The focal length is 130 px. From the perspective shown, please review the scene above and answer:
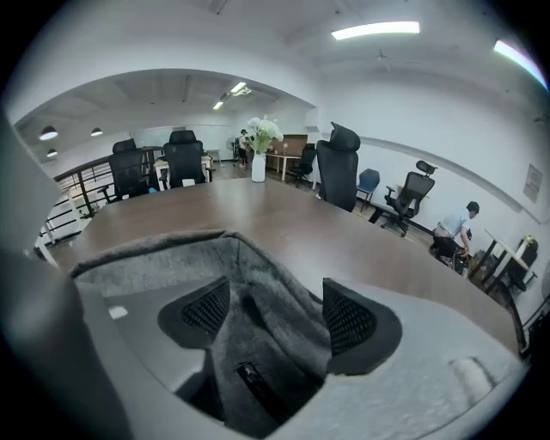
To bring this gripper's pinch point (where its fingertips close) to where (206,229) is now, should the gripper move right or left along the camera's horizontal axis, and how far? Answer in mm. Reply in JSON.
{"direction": "left", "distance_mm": 139}

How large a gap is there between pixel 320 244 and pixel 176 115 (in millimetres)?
7797

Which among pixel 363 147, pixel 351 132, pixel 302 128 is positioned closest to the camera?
pixel 351 132

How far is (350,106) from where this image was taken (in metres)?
2.128

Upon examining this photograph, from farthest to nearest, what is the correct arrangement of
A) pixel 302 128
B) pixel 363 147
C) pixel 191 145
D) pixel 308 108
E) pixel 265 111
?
1. pixel 265 111
2. pixel 302 128
3. pixel 308 108
4. pixel 363 147
5. pixel 191 145

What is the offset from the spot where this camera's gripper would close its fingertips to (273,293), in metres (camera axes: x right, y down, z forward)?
(0.006, 0.051, 0.049)

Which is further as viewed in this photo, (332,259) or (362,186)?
(362,186)

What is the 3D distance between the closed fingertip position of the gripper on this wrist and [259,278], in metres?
0.080

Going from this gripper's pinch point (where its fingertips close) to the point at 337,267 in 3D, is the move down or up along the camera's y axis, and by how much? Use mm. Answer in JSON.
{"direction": "down", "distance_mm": 36}

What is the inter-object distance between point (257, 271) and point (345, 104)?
363.8 centimetres

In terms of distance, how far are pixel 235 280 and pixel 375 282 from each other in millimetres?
221

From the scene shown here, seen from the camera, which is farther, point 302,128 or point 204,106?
point 204,106

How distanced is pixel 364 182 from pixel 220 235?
2.916m

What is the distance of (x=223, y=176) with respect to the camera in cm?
376.4

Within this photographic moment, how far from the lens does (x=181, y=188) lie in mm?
470

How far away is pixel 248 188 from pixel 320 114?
3.512 meters

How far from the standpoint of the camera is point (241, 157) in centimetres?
534.5

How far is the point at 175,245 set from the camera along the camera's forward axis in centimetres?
20.4

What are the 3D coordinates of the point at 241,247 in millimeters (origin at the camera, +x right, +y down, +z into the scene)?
(-58, 59, 224)

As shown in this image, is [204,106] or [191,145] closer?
[191,145]

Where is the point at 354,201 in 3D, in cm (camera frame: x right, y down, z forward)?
(65.8, -11.0, 96.8)

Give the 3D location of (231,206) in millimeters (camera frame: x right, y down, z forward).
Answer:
(-124, -24, 364)

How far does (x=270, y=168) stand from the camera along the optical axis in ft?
17.042

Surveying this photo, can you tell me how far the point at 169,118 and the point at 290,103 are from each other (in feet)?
18.234

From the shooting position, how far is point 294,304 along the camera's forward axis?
0.467 feet

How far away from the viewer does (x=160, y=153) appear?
2.409m

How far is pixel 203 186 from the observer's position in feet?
1.684
